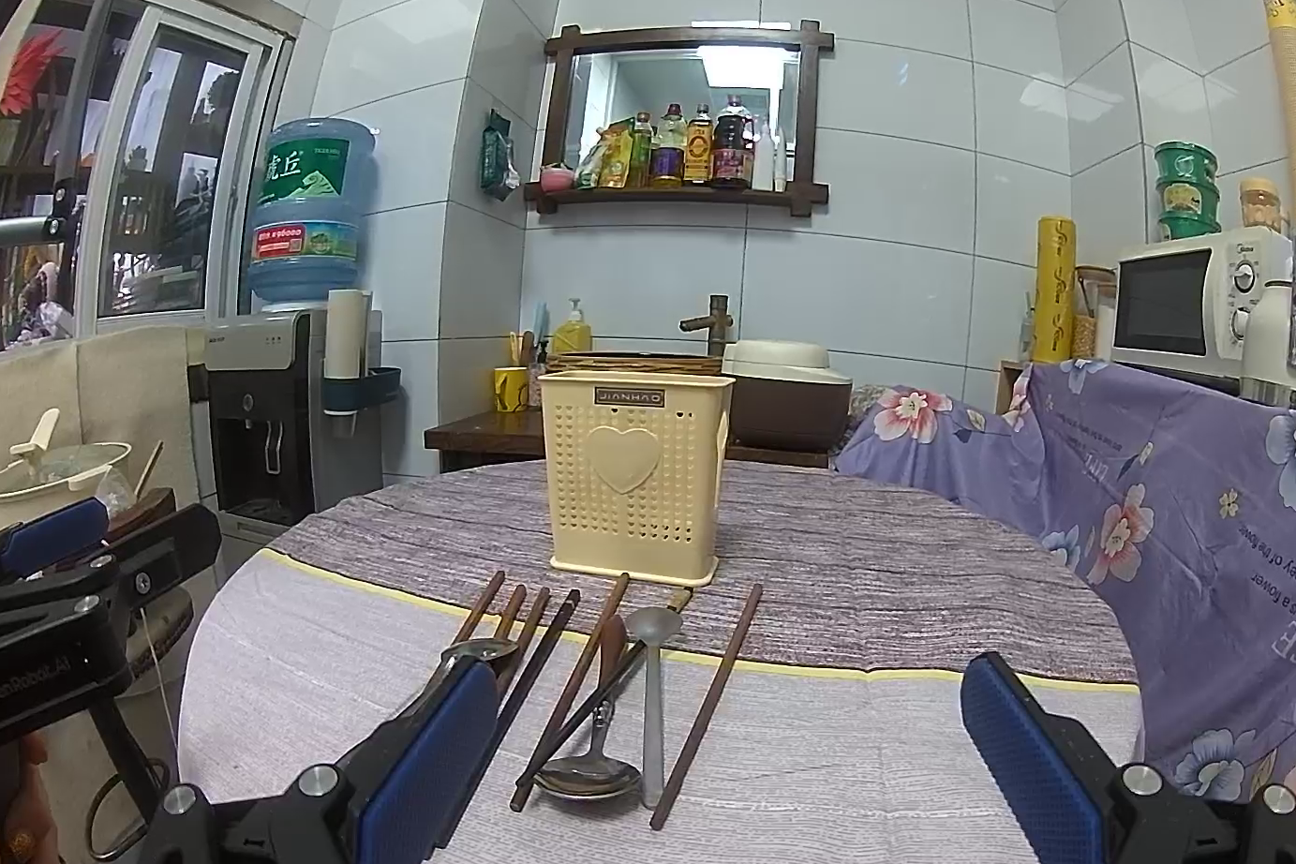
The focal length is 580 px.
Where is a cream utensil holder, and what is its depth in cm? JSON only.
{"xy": [634, 450], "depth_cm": 41.7}
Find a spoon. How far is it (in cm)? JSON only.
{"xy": [650, 627], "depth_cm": 34.7}
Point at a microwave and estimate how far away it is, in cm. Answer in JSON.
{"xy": [1186, 297], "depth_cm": 71.4}
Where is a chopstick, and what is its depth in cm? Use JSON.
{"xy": [750, 610], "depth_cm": 40.3}
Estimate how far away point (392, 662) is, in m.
0.296
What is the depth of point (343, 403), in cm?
89.3
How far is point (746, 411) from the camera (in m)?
0.998
